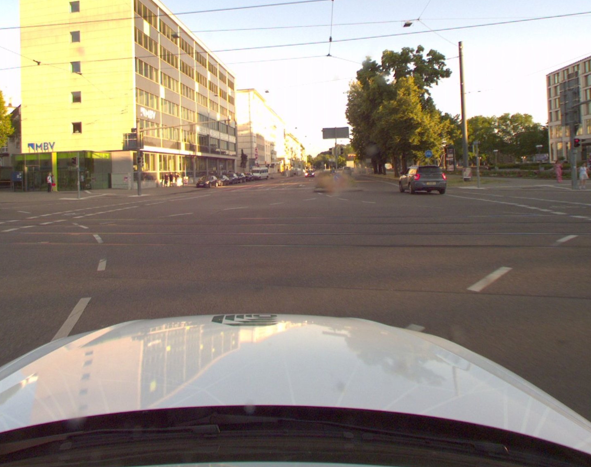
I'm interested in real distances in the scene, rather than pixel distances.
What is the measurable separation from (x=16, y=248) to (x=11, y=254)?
2.81 feet

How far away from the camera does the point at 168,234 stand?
31.2 ft

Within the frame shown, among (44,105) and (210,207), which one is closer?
(210,207)

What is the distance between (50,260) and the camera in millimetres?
6599

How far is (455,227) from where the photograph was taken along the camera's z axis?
986cm

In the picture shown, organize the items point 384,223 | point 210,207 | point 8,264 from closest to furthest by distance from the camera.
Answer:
point 8,264 → point 384,223 → point 210,207

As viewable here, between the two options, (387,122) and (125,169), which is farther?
(387,122)

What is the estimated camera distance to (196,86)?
57.8m

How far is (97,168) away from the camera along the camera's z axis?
1571 inches

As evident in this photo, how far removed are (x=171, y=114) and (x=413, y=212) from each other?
4322 cm

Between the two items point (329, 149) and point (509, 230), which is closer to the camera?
point (509, 230)

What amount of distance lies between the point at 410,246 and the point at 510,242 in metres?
1.87

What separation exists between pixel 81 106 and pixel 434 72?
136 ft

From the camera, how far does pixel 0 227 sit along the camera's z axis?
11277 mm

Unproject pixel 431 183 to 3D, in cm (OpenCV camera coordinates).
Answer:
(690, -270, 2178)

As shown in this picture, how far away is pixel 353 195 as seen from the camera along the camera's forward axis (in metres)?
22.7

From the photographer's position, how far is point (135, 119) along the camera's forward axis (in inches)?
1520

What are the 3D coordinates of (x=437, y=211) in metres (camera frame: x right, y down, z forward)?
(4.30, -0.74, 13.17)

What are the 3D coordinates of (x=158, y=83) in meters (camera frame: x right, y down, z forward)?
(-16.57, -17.60, 44.08)

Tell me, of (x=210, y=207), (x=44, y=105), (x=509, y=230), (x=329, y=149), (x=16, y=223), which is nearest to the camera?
(x=509, y=230)

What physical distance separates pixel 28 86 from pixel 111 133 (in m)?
11.7

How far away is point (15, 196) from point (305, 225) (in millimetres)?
30301

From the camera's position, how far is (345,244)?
805 centimetres
